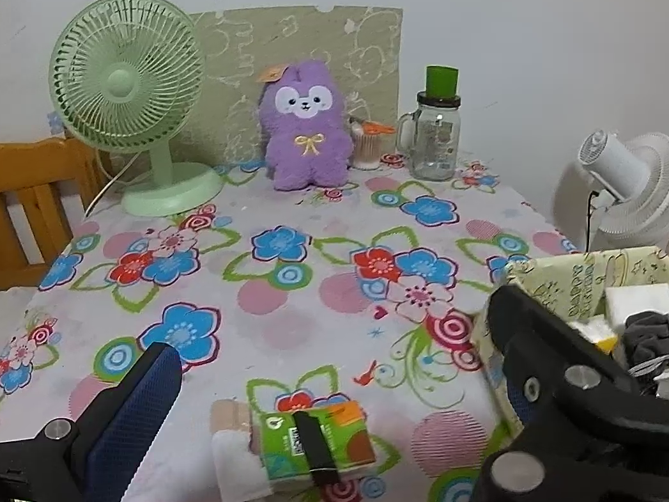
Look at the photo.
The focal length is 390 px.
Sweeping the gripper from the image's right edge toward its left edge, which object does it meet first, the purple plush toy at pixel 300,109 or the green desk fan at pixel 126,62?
The purple plush toy

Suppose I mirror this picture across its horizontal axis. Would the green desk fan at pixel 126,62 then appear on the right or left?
Left

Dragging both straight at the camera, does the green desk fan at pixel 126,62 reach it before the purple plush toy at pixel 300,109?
Yes

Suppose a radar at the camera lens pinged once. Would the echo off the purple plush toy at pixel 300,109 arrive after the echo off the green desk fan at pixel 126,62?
Yes

